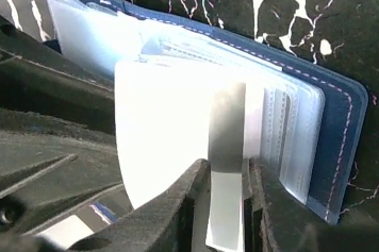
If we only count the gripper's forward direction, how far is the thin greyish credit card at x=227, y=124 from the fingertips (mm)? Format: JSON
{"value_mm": 9}
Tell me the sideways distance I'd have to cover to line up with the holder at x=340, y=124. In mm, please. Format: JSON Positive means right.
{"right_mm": 36}
